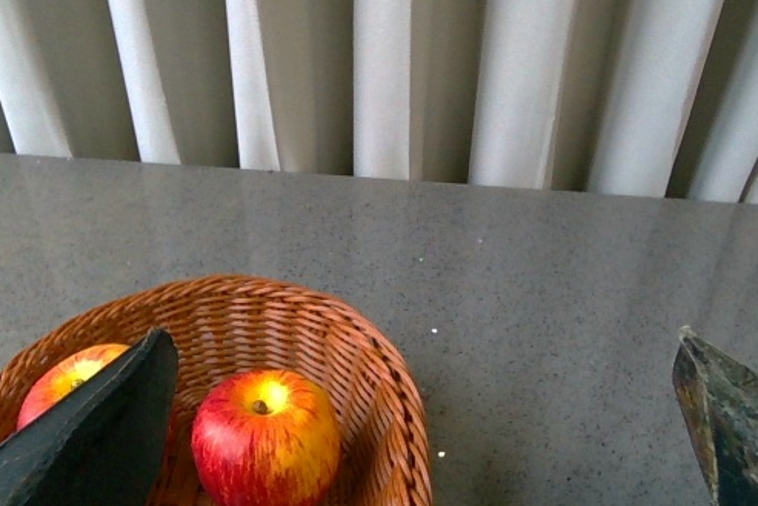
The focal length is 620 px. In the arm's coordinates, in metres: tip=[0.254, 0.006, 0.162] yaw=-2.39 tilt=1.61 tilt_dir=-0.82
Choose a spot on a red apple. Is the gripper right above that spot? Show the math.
Red apple: pixel (73, 371)
Where the gripper would land: below the image
Gap right in the image ≈ -0.159 m
Gap up in the image ≈ 0.173 m
Image right, in the arm's axes = (cos(yaw), sin(yaw)) = (cos(-2.39), sin(-2.39)) = (-0.731, -0.683)
Image up, in the arm's axes = (-sin(yaw), cos(yaw)) = (0.683, -0.731)
Move = gap right × image right + gap up × image up = -0.159 × (-0.731, -0.683) + 0.173 × (0.683, -0.731) = (0.234, -0.018) m
New position = tip + move = (0.254, 0.006) + (0.234, -0.018) = (0.488, -0.012) m
Distance to move = √(0.234² + (-0.018)²) = 0.235 m
Lined up (within 0.02 m)? 0.235 ≥ 0.02, so no
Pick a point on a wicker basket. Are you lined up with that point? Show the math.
Wicker basket: pixel (229, 322)
Where the gripper would land: below the image
Gap right in the image ≈ -0.090 m
Gap up in the image ≈ 0.249 m
Image right, in the arm's axes = (cos(yaw), sin(yaw)) = (cos(-2.39), sin(-2.39)) = (-0.731, -0.683)
Image up, in the arm's axes = (-sin(yaw), cos(yaw)) = (0.683, -0.731)
Move = gap right × image right + gap up × image up = -0.090 × (-0.731, -0.683) + 0.249 × (0.683, -0.731) = (0.236, -0.121) m
New position = tip + move = (0.254, 0.006) + (0.236, -0.121) = (0.490, -0.115) m
Distance to move = √(0.236² + (-0.121)²) = 0.265 m
Lined up (within 0.02 m)? 0.265 ≥ 0.02, so no
